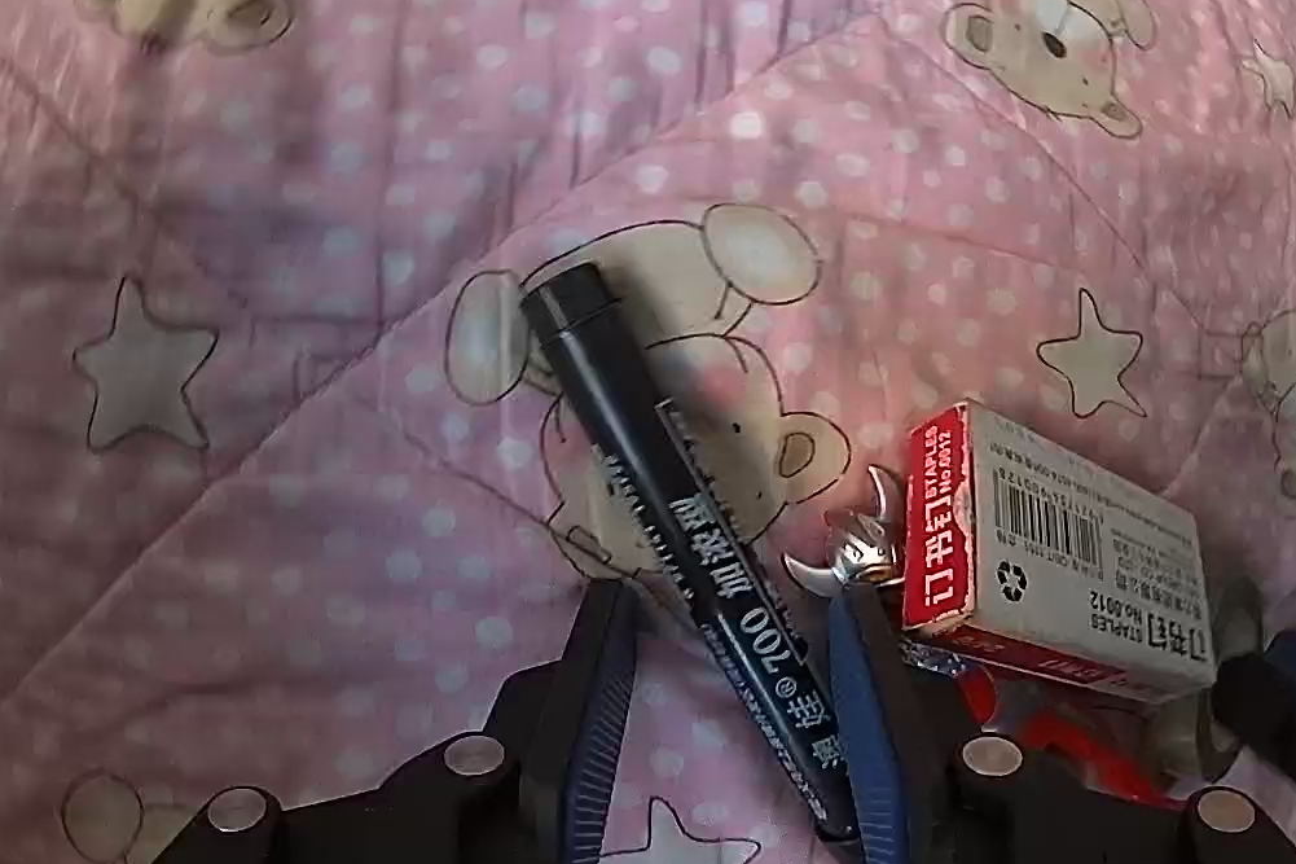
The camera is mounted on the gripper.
The black marker at <578, 324> is approximately 12 millimetres in width.
